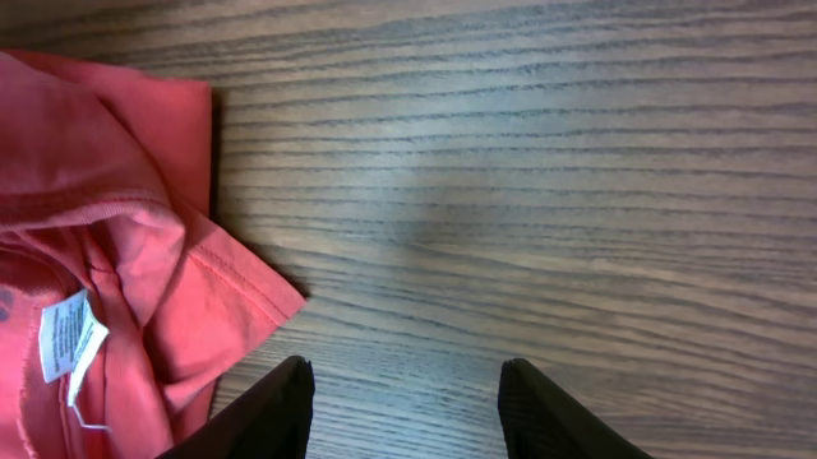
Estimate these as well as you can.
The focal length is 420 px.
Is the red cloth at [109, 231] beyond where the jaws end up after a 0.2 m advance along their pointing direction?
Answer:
No.
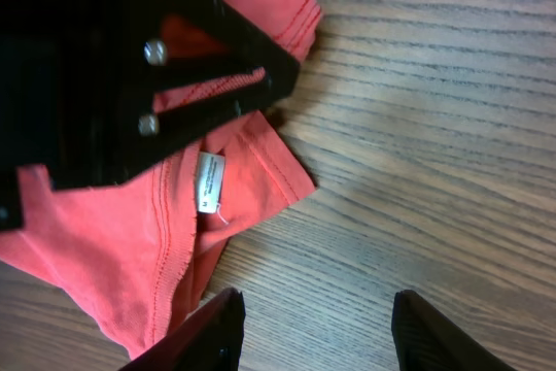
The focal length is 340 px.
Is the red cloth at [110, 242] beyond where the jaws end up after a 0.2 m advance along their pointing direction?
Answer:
No.
